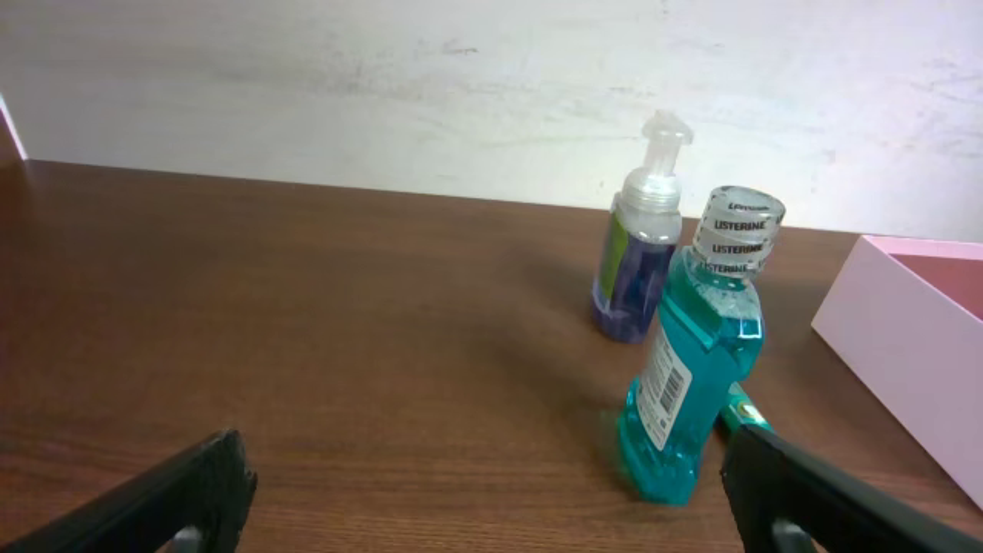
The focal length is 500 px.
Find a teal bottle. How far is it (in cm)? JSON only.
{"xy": [708, 344], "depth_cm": 22.5}
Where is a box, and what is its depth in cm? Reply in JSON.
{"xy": [899, 315], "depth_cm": 35.9}
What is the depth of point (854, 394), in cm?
37.7
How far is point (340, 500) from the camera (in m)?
0.267
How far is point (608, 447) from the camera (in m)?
0.314
